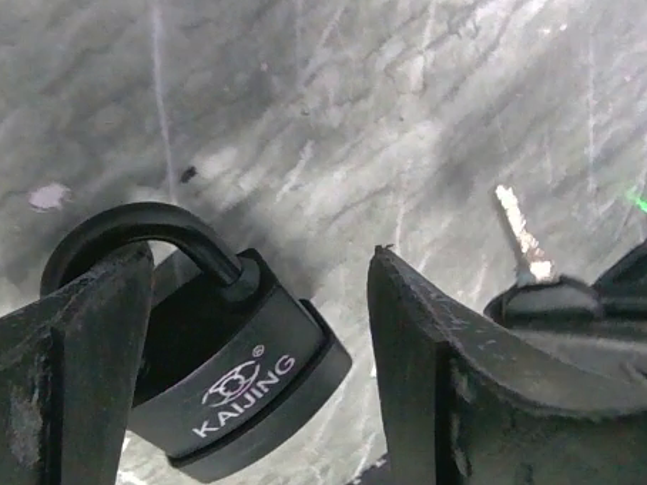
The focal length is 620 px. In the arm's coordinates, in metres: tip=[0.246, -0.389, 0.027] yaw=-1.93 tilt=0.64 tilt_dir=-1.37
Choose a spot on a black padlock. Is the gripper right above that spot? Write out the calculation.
Black padlock: at (245, 358)
Spot straight below the gripper: (225, 222)
Error right in the picture ≈ -0.009 m (measured in the arm's xy plane; from this camera angle, the point appears right of the landing spot)
Error up in the picture ≈ -0.022 m
Picture right, in the arm's axes = (cos(yaw), sin(yaw)) = (cos(-1.93), sin(-1.93)) = (-0.352, -0.936)
Picture up, in the arm's axes = (-sin(yaw), cos(yaw)) = (0.936, -0.352)
Move = error right · picture right + error up · picture up = -0.009 · (-0.352, -0.936) + (-0.022) · (0.936, -0.352) = (-0.017, 0.016) m
Target = tip + move = (0.246, -0.389) + (-0.017, 0.016) = (0.229, -0.373) m
Distance to move = √((-0.017)² + 0.016²) = 0.023 m
Lined up (within 0.02 m)? 0.023 ≥ 0.02, so no
